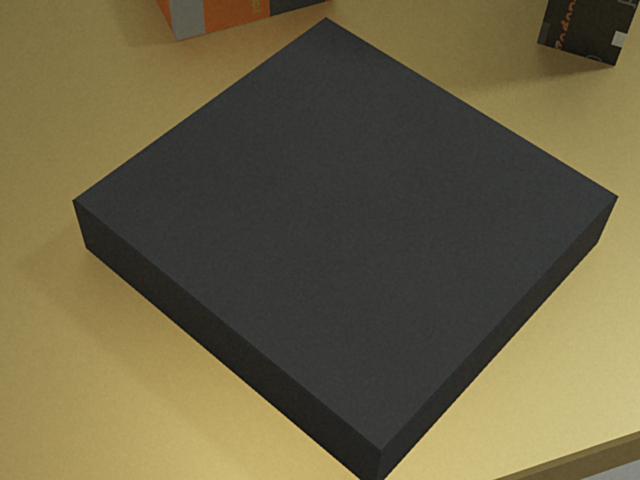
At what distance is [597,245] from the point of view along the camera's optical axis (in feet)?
1.311

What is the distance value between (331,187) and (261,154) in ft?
0.107

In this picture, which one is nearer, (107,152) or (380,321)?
(380,321)

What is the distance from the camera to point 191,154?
0.380 m

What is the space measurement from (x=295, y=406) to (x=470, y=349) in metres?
0.065

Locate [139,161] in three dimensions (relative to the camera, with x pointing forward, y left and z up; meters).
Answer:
(0.377, 0.072, 0.031)

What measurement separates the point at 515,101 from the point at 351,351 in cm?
18.0

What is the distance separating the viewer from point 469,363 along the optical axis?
0.333 m

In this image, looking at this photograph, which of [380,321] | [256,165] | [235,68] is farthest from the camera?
[235,68]

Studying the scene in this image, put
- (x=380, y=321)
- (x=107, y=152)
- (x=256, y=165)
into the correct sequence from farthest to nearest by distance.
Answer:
(x=107, y=152), (x=256, y=165), (x=380, y=321)

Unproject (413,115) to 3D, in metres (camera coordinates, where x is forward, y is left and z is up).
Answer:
(0.396, -0.039, 0.052)

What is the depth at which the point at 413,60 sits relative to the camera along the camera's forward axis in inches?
18.27

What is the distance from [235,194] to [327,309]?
0.207 ft

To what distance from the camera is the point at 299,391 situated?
32.2 cm

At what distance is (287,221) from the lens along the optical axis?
361 mm

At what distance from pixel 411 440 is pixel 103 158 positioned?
0.189 metres

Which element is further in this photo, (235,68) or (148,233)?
(235,68)

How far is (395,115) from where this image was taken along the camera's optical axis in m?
0.396

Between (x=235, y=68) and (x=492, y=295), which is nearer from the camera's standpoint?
(x=492, y=295)

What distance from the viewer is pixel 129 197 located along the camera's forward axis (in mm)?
366

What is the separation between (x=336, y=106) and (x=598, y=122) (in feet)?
0.430

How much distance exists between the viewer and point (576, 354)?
0.368 metres

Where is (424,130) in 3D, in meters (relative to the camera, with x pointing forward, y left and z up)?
(0.391, -0.043, 0.045)
